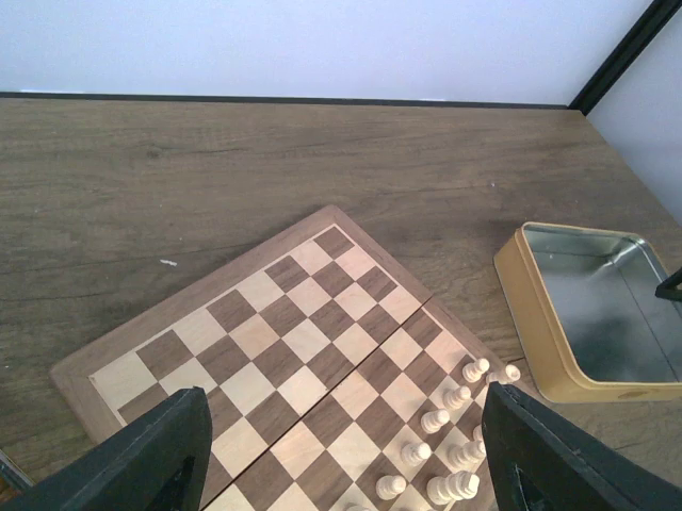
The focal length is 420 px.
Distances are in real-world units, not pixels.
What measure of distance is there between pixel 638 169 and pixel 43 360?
892 millimetres

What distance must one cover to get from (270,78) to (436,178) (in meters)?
0.264

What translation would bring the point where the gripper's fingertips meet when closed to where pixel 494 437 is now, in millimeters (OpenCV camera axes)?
(31, 3, -6)

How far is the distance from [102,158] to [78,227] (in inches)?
3.67

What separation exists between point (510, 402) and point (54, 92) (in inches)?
23.80

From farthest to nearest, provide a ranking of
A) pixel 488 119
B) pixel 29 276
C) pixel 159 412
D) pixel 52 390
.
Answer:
pixel 488 119
pixel 29 276
pixel 52 390
pixel 159 412

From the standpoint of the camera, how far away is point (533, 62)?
2.279 feet

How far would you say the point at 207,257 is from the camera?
0.400m

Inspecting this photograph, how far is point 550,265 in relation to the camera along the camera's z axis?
0.509m

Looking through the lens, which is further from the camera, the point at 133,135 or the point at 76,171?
the point at 133,135

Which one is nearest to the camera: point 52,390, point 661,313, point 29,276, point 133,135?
point 52,390

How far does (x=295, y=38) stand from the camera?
533mm

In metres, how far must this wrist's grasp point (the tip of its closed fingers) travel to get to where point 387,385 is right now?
0.261

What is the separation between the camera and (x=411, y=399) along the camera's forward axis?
34.3cm

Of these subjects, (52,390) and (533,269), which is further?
(533,269)

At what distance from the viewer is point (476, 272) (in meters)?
0.475

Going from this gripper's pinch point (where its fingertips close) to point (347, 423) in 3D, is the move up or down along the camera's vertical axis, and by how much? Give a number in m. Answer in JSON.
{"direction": "down", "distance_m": 0.091}

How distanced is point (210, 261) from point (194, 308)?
0.069 meters

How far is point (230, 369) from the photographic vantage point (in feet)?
1.048

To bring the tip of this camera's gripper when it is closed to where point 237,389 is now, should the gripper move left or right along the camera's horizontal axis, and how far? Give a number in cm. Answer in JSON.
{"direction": "left", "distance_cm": 8.2}

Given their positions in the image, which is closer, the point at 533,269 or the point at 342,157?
the point at 533,269

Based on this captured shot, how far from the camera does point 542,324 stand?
1.325ft

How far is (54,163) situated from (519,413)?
0.487 metres

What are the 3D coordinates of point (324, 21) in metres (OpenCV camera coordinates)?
(-0.026, -0.301, 0.526)

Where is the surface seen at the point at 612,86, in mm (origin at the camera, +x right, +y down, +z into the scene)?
(492, -318, 761)

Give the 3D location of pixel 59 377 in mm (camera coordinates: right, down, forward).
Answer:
(-199, 82, 287)

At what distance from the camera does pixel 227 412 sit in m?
0.302
